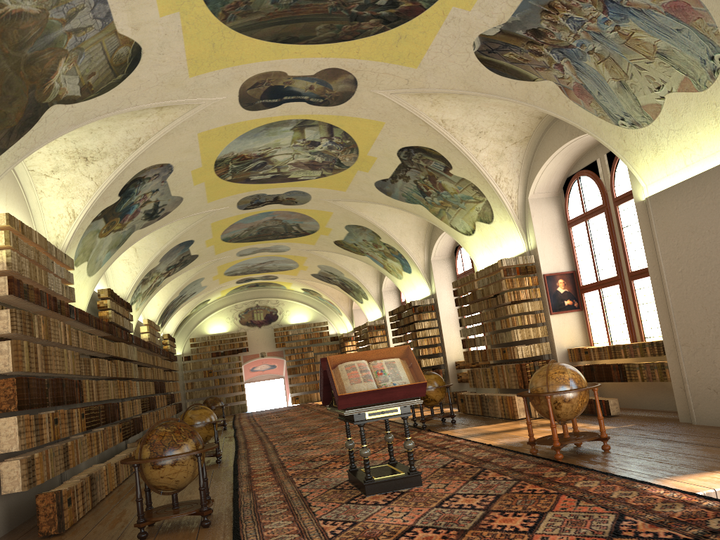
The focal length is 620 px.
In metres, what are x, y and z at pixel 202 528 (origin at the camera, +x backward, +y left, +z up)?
(-8.04, 2.03, -3.17)

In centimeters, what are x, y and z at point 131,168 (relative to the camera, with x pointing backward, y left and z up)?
(-1321, 485, 242)

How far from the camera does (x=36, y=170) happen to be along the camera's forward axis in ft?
40.2

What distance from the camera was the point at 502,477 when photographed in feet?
27.6

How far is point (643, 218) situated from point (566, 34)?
3.66 metres

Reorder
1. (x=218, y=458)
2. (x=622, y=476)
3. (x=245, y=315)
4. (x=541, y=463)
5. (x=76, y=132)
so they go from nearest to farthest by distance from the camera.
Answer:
(x=622, y=476)
(x=541, y=463)
(x=76, y=132)
(x=218, y=458)
(x=245, y=315)

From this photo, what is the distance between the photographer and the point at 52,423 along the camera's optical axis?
34.1 ft

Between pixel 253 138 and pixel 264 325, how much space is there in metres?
25.2

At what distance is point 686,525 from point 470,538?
6.12 ft

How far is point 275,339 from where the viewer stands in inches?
1509

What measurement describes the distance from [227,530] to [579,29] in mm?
8807

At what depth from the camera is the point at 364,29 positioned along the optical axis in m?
10.7

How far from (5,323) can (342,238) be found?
16.6 metres

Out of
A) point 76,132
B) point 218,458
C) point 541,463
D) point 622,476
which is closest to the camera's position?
point 622,476

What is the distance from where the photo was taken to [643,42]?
9211mm

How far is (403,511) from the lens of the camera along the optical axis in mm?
7288

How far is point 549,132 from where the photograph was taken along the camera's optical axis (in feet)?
46.3

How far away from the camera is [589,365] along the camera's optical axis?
14143 millimetres

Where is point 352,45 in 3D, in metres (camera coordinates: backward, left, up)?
(-11.22, 0.13, 4.27)

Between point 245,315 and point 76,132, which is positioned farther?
point 245,315

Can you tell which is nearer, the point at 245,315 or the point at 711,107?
the point at 711,107

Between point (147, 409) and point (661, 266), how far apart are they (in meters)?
17.2

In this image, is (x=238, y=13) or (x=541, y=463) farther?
(x=238, y=13)
